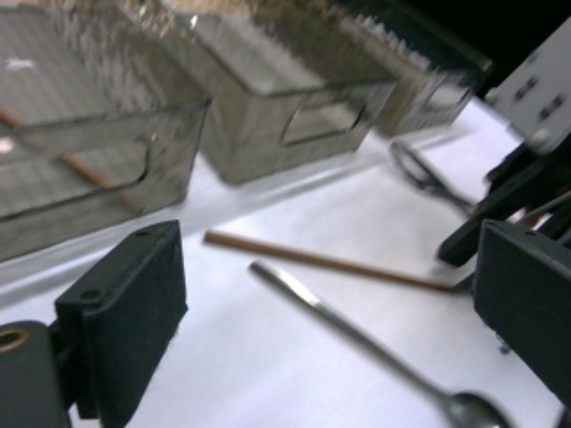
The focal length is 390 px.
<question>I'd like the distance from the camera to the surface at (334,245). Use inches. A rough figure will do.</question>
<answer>Roughly 11in.</answer>
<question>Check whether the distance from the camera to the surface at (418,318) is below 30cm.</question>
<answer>yes</answer>
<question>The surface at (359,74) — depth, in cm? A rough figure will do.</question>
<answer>Approximately 33cm.</answer>
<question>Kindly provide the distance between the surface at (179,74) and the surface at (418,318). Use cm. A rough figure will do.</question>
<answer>Straight line: 21cm.</answer>
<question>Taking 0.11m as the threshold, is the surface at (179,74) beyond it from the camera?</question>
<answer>yes</answer>
